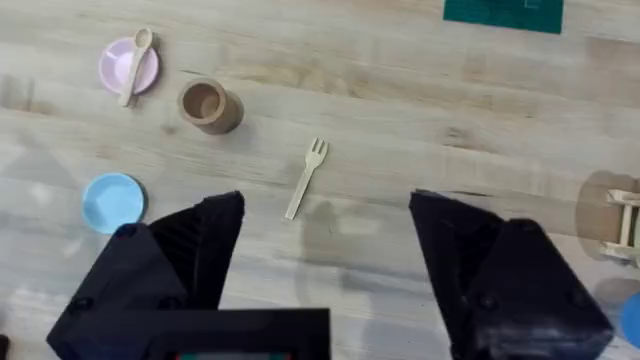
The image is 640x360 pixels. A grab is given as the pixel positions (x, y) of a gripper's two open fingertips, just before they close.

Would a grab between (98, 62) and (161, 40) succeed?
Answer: Yes

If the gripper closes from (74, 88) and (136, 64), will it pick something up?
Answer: No

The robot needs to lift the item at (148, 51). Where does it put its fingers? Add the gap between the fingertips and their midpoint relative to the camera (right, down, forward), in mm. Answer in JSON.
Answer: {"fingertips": [[101, 83], [164, 59]], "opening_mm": 90, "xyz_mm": [-258, -140, 494]}

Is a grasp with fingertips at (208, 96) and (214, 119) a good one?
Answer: No

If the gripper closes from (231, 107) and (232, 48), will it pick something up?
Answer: No

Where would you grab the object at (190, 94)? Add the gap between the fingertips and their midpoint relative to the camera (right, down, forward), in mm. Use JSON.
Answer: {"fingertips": [[189, 132], [232, 86]], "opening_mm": 79, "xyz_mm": [-144, -83, 463]}

